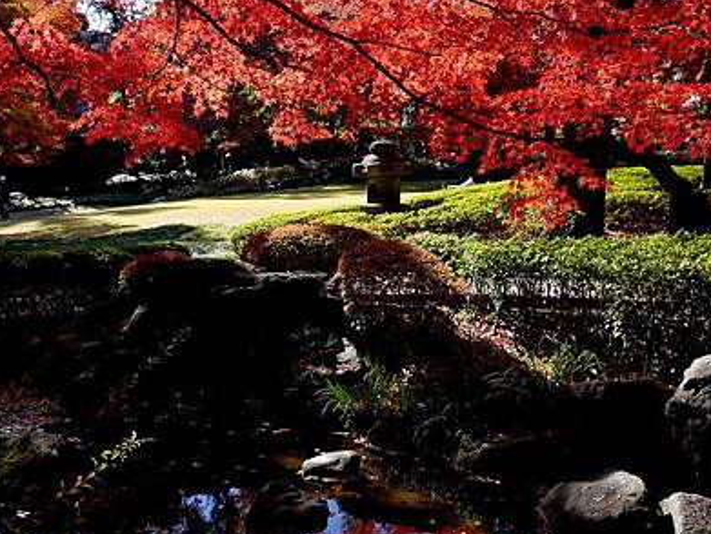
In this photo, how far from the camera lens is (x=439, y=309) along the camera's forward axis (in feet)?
28.1

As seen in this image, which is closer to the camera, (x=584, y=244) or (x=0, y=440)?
(x=0, y=440)

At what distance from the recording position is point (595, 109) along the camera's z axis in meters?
8.23

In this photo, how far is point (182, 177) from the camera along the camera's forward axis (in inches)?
1234

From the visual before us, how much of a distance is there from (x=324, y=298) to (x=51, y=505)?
172 inches

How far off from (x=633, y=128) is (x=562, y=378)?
3558 millimetres

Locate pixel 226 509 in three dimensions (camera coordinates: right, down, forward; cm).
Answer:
(-106, 198, 569)

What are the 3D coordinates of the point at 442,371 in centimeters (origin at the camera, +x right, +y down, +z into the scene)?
(99, 118, 787)

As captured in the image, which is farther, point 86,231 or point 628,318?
point 86,231

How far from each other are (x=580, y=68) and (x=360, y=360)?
4.44 m

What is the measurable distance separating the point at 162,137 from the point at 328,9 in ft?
14.0

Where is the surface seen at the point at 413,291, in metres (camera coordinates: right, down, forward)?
(0.73, 0.30, 8.65)

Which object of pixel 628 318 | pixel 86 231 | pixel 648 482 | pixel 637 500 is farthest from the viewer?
pixel 86 231

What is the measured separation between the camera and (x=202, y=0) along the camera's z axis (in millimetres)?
8311

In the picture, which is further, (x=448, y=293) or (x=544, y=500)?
(x=448, y=293)

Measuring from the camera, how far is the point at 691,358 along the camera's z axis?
7.06 m

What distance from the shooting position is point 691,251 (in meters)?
7.50

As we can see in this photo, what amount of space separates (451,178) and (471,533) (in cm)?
2178

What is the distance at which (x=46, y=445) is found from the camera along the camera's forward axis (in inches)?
250

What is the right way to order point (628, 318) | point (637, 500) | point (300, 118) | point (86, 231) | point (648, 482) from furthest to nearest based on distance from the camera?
point (86, 231) → point (300, 118) → point (628, 318) → point (648, 482) → point (637, 500)

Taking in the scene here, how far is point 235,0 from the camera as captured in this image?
26.4 ft

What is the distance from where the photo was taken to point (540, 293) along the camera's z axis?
8181 millimetres

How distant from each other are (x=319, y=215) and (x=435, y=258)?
220 inches
